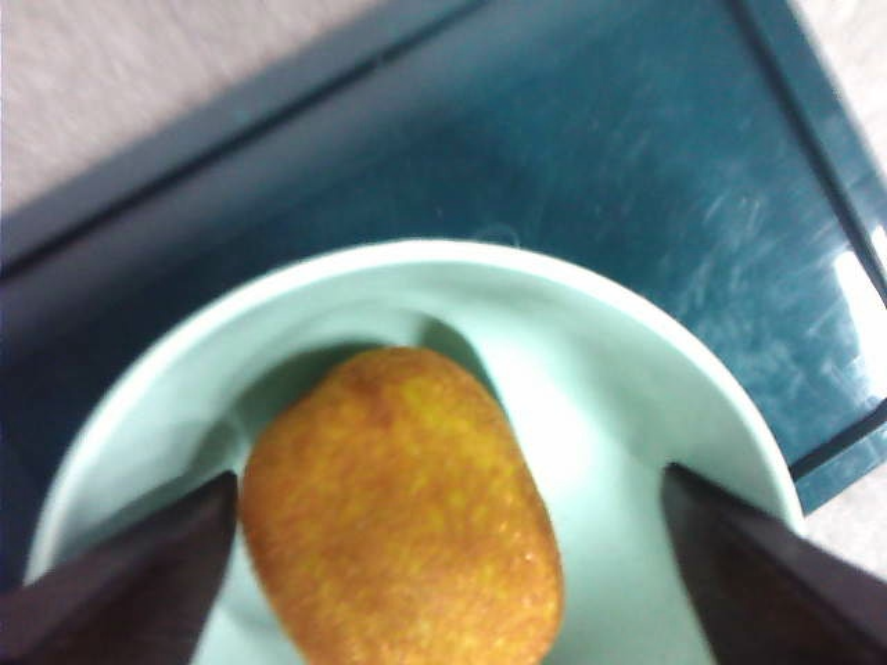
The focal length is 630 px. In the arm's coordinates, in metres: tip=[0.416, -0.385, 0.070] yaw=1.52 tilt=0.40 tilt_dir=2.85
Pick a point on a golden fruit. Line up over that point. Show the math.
Golden fruit: at (404, 506)
Where the gripper would land: (459, 485)
Gap right in the picture ~ -0.011 m
Gap up in the picture ~ -0.002 m
Picture right, in the arm's axes = (cos(yaw), sin(yaw)) = (cos(1.52), sin(1.52)) = (0.051, 0.999)
Picture up, in the arm's axes = (-sin(yaw), cos(yaw)) = (-0.999, 0.051)
Move = gap right * picture right + gap up * picture up = -0.011 * (0.051, 0.999) + (-0.002) * (-0.999, 0.051) = (0.001, -0.011) m
Goal = tip + move = (0.416, -0.385) + (0.001, -0.011) = (0.417, -0.396) m
Distance to move = sqrt(0.001**2 + (-0.011)**2) = 0.011 m
Lined up before the move (within 0.02 m)? 0.011 < 0.02, so yes
